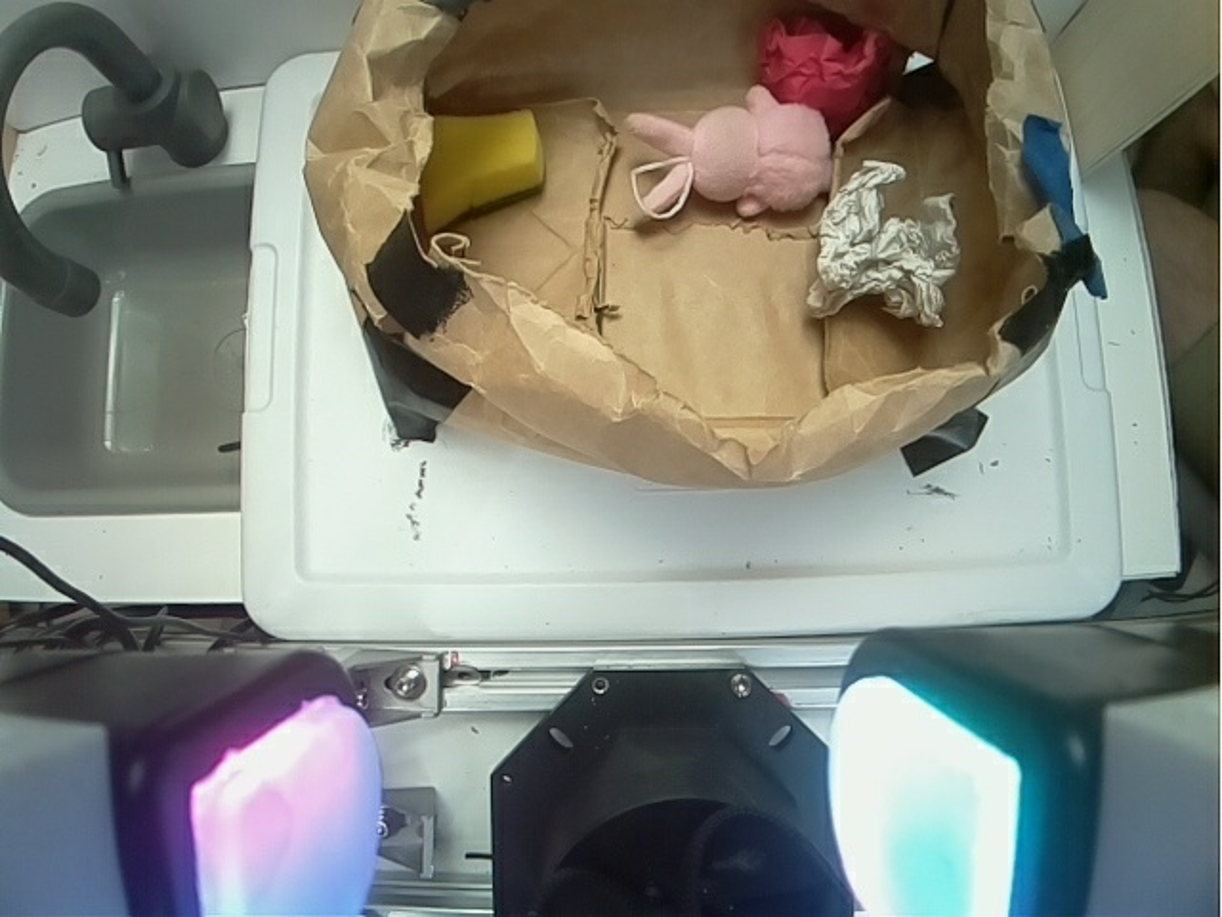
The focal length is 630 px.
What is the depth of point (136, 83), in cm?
27.4
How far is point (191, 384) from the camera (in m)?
0.365
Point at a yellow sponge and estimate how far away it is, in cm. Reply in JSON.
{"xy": [482, 163], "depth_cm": 27.0}
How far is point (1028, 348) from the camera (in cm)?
16.4
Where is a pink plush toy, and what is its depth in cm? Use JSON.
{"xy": [736, 153], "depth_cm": 26.2}
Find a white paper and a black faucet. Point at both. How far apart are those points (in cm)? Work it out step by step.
White paper: at (883, 243), depth: about 24.3 cm
Black faucet: at (96, 115), depth: about 28.8 cm
Difference in the image plane: about 37.3 cm
Depth difference = 28.8 - 24.3 = 4.5 cm
Distance = sqrt(difference in the image plane^2 + depth difference^2) = sqrt(37.3^2 + 4.5^2) = 37.6 cm
